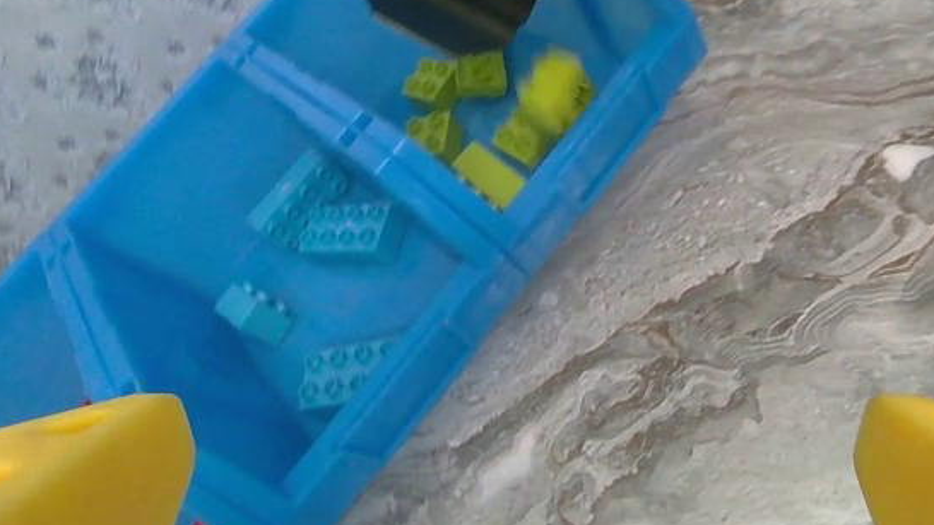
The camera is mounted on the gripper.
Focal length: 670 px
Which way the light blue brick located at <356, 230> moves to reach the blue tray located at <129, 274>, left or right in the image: left.
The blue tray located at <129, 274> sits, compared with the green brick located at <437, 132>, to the left in the photo.
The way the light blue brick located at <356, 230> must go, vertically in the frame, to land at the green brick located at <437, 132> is up.
